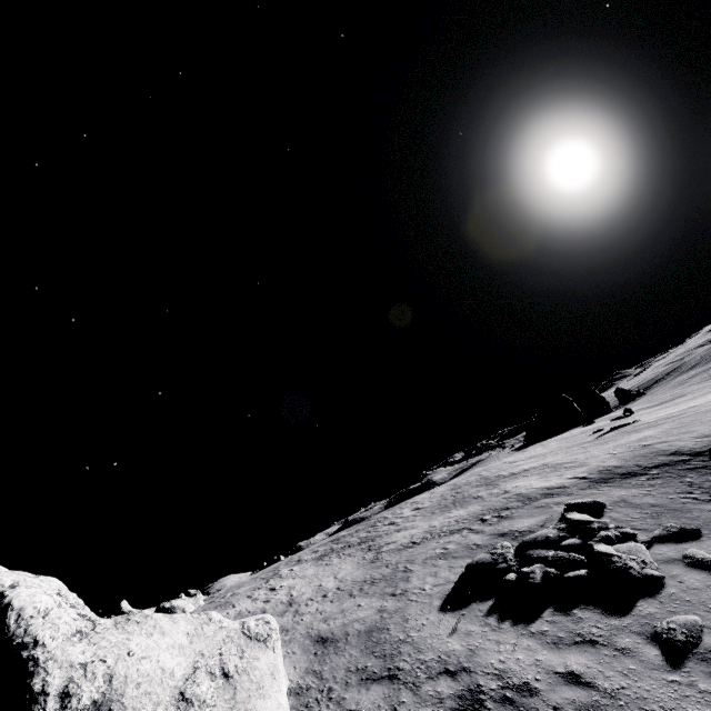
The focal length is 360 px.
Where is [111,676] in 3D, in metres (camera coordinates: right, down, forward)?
(-3.59, 4.72, 5.23)

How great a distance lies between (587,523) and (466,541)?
5088mm

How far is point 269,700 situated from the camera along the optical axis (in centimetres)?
611

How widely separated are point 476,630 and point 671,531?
6468mm

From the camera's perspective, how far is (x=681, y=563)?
873 centimetres

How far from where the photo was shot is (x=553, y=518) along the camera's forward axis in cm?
1374

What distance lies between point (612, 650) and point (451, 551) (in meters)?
7.79

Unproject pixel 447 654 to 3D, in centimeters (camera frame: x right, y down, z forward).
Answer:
(207, 677, 804)

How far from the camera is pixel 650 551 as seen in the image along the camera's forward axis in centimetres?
962

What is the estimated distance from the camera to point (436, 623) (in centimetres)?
936

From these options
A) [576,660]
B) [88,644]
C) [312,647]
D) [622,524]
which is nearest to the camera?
[88,644]

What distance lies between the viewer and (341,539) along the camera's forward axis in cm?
2902

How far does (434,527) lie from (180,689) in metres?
16.9

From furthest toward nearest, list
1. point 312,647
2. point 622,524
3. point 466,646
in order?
point 622,524 → point 312,647 → point 466,646

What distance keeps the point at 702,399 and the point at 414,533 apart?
35832 mm

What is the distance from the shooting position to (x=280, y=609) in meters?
15.4

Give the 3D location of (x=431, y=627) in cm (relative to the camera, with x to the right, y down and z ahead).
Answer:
(198, 708, 927)

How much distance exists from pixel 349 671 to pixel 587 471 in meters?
16.5

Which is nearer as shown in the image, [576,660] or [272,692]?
[272,692]

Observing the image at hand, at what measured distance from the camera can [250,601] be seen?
59.9 feet

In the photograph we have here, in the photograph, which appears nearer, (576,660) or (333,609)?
(576,660)

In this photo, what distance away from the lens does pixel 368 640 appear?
968 cm
